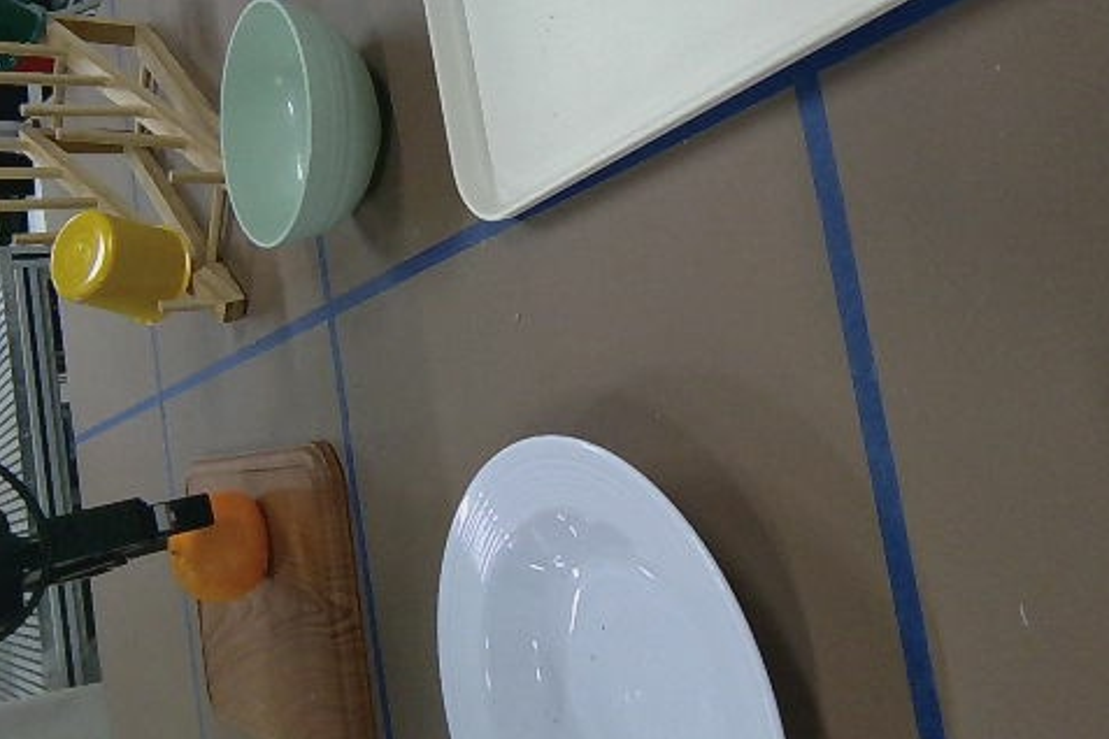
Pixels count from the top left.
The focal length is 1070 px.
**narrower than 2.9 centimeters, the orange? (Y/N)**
N

